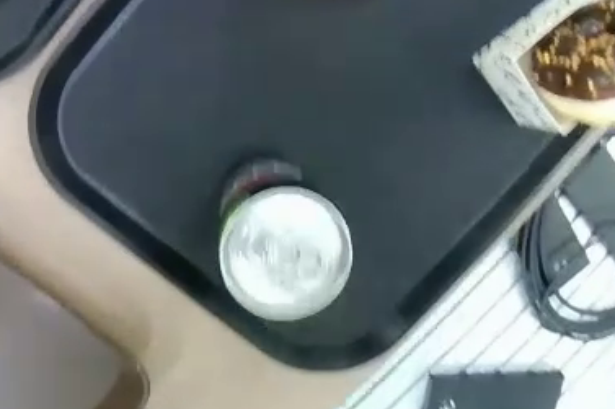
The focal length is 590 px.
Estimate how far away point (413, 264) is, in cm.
36.4
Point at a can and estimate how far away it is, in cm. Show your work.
Pixel: (284, 251)
Edges: (243, 305), (316, 195)
Apparent size = √((316 − 243)² + (305 − 195)²) = 132 px
Actual size ≈ 5.2 cm
Depth = focal length × actual size ÷ apparent size = 590 × 5.2 ÷ 132 = 23.2 cm
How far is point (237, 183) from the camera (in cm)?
31.8
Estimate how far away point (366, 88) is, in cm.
32.2
